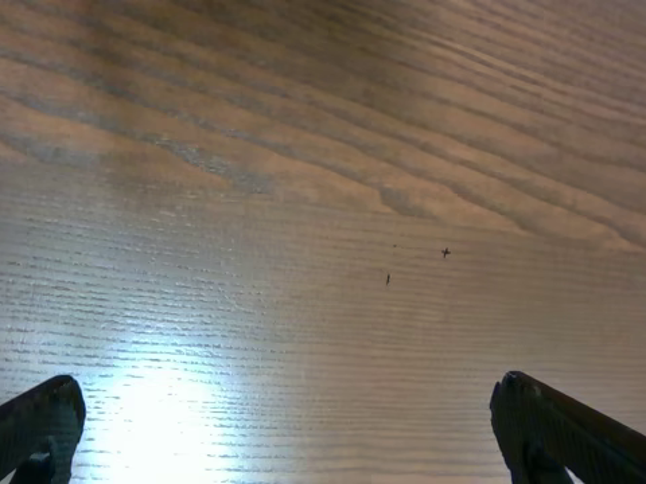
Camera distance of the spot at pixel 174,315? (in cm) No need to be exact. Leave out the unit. 21
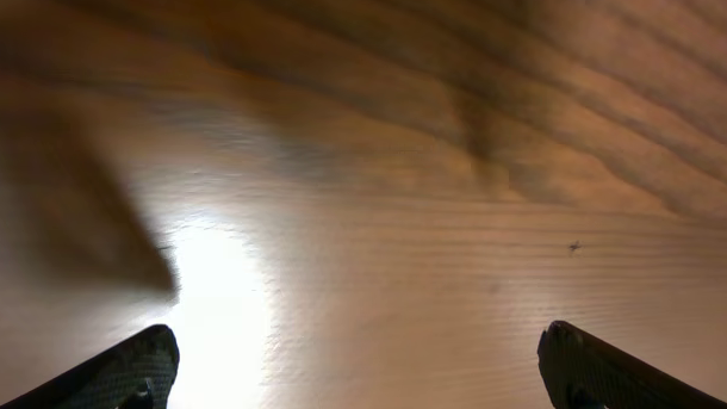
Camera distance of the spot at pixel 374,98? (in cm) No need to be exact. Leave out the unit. 10
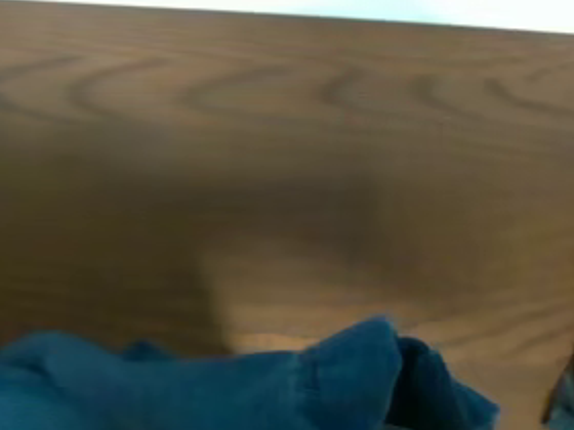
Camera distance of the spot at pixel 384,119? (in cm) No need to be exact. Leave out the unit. 64
